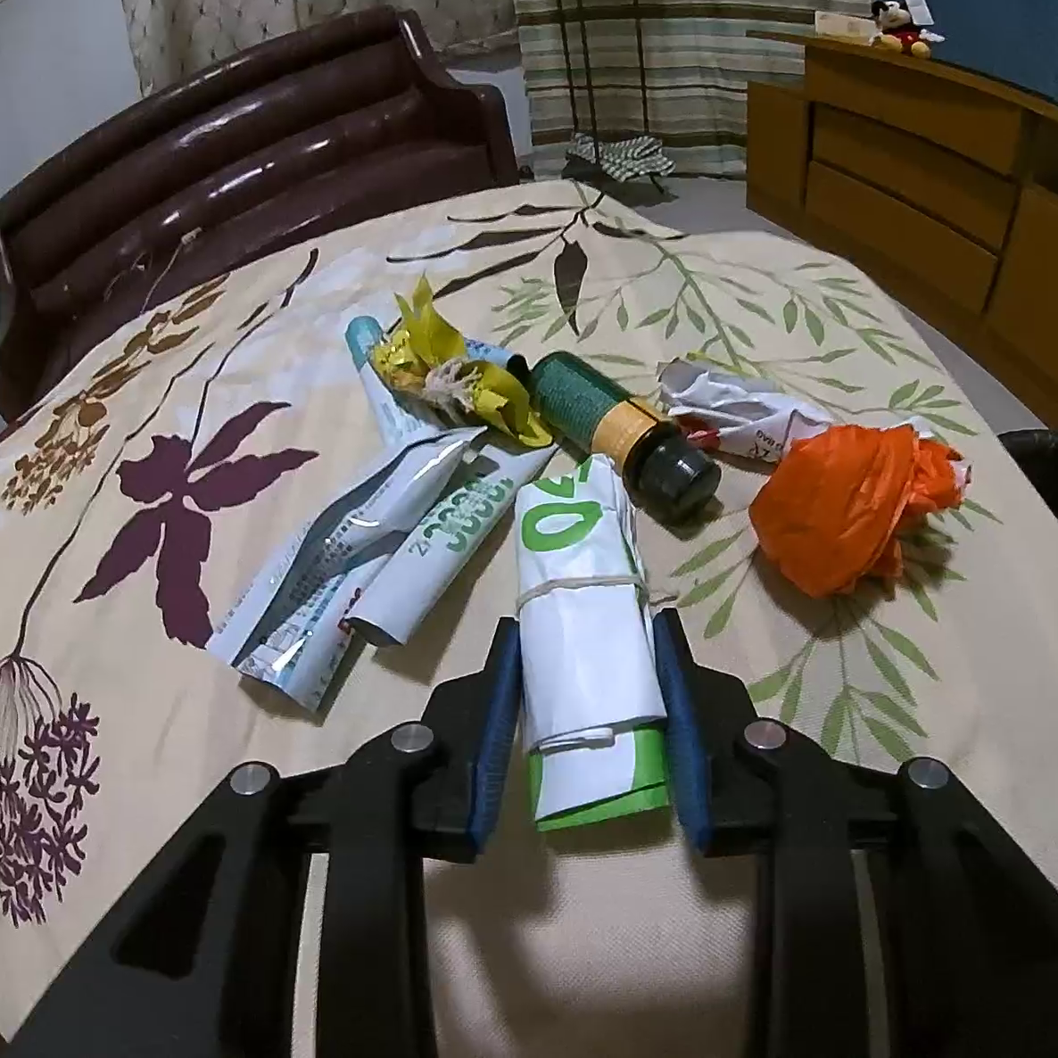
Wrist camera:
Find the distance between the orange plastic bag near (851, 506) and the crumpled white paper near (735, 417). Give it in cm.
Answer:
5.7 cm
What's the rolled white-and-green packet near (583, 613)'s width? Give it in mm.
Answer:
26 mm
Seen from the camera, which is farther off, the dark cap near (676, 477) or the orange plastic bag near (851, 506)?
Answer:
the dark cap
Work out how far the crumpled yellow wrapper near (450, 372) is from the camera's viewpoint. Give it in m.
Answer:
0.175 m
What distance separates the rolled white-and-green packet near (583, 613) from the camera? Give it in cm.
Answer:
10.8 cm
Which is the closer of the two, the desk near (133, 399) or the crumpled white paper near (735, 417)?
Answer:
the crumpled white paper
